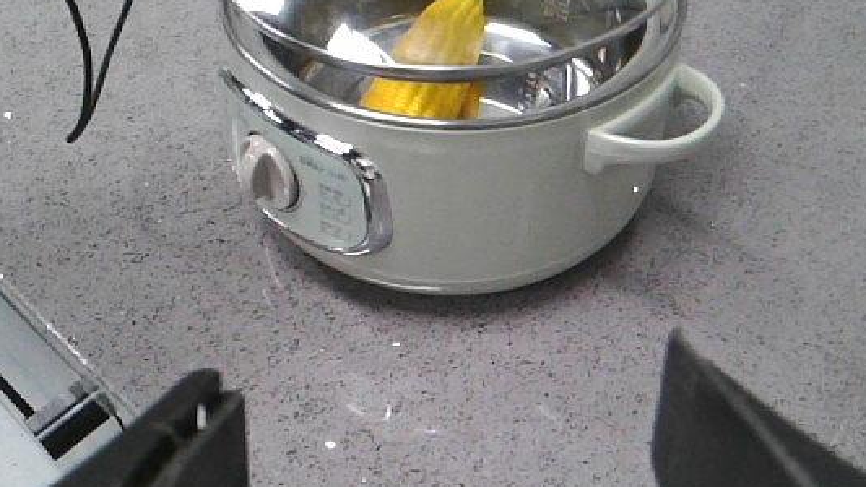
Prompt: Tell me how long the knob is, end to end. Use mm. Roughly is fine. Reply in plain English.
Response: Probably 38 mm.

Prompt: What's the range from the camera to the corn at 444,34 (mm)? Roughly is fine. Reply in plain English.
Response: About 456 mm.

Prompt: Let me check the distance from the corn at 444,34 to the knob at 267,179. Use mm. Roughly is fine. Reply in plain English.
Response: Approximately 141 mm.

